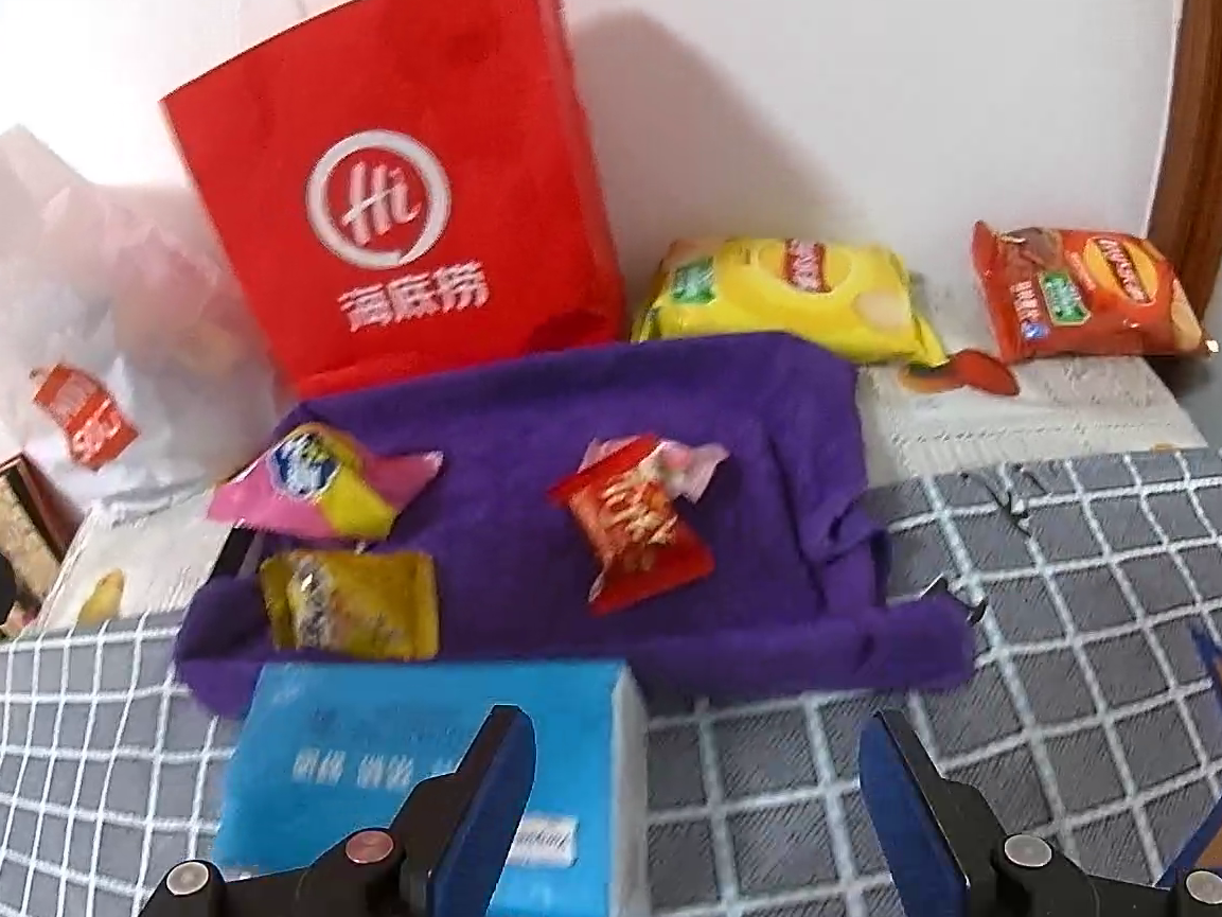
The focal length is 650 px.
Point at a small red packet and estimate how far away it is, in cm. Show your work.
Location: (620, 504)
Edges: (604, 456), (656, 594)
Size in pixels = sqrt((656 - 604)**2 + (594 - 456)**2) = 147 px
Physical size ~ 6.9 cm
Distance = focal length * physical size / size in pixels = 650 * 6.9 / 147 = 30.5 cm
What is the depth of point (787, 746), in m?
0.244
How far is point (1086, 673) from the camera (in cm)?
24.4
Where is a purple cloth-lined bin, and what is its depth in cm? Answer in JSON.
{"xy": [479, 513], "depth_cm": 33.4}
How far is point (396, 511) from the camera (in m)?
0.326
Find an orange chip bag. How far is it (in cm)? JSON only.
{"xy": [1056, 288], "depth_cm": 37.5}
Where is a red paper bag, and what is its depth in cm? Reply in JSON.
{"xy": [391, 169], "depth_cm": 27.1}
